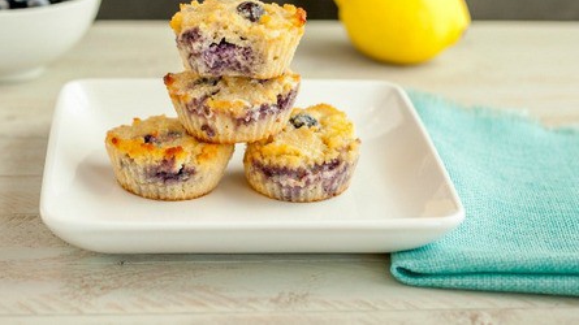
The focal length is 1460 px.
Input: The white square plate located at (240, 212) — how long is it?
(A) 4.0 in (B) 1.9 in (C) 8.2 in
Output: C
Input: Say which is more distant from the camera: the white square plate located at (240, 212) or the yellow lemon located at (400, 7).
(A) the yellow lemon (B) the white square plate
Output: A
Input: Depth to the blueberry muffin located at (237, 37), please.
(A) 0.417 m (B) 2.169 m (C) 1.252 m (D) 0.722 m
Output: D
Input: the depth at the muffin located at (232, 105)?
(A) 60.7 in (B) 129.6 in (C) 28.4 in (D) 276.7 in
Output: C
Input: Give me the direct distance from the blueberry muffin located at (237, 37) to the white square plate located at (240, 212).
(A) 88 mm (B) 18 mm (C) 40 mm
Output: A
